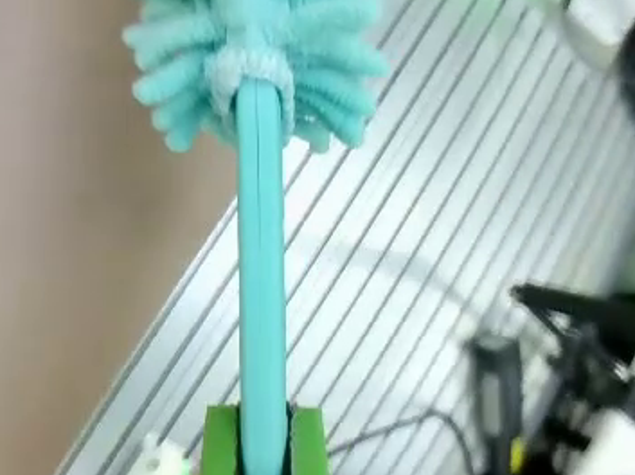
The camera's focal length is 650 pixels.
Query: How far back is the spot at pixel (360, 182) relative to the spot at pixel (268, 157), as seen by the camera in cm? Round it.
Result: 48
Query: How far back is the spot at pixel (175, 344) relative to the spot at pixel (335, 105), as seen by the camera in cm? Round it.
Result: 40
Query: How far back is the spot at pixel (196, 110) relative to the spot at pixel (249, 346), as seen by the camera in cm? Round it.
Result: 2
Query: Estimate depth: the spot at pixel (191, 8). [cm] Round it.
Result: 14
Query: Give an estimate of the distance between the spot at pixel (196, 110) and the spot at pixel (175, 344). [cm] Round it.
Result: 43
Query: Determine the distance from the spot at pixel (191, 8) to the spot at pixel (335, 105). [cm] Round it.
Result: 4
